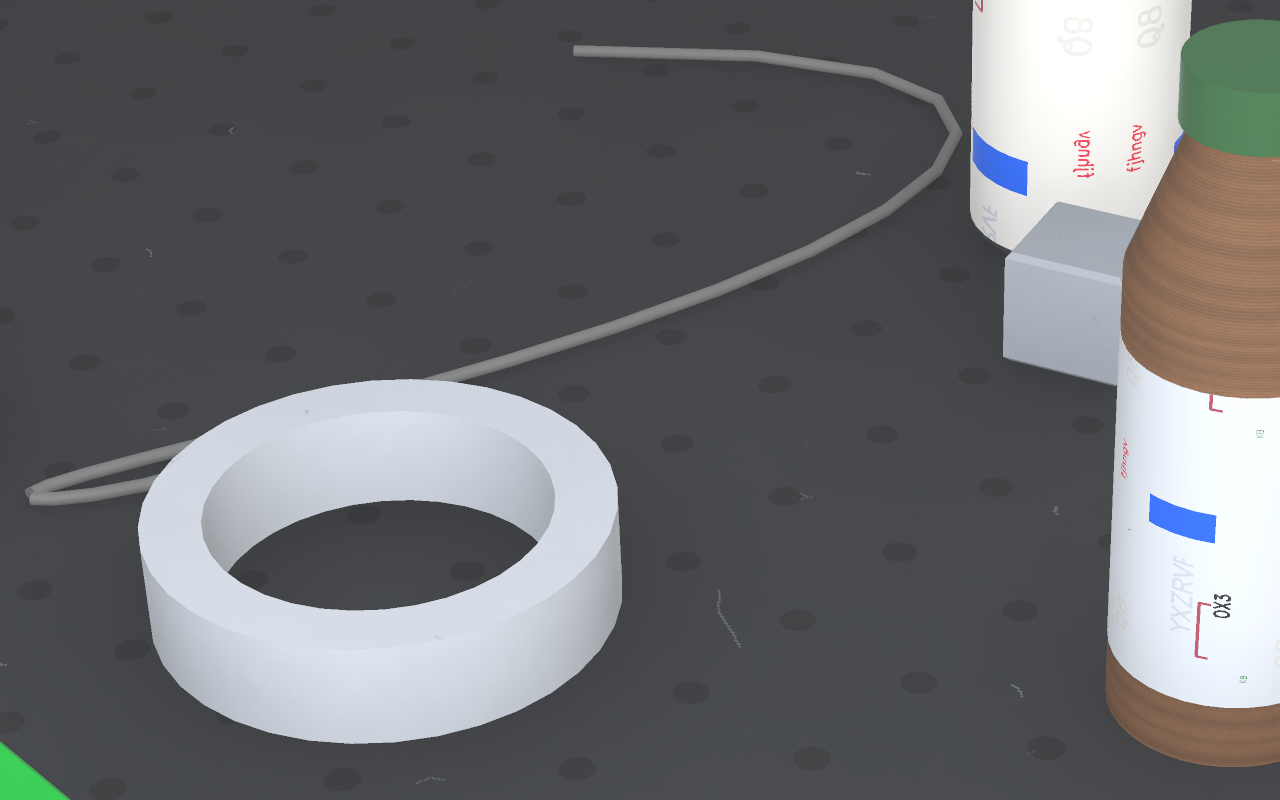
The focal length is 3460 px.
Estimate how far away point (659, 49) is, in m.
0.968
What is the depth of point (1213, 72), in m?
0.632
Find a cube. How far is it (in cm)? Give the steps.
Location: (1068, 293)
Edges: (1054, 370), (1077, 206)
Span in the image = sqrt((1077 - 1054)**2 + (370 - 206)**2) = 166 px
Actual span ~ 4.0 cm
Distance = focal length * actual span / span in the image = 3460 * 4.0 / 166 = 83.4 cm
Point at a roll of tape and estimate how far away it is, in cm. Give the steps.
Location: (394, 650)
Edges: (146, 591), (619, 531)
Span in the image = sqrt((619 - 146)**2 + (591 - 531)**2) = 477 px
Actual span ~ 10.0 cm
Distance = focal length * actual span / span in the image = 3460 * 10.0 / 477 = 72.5 cm
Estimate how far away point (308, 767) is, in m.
0.707
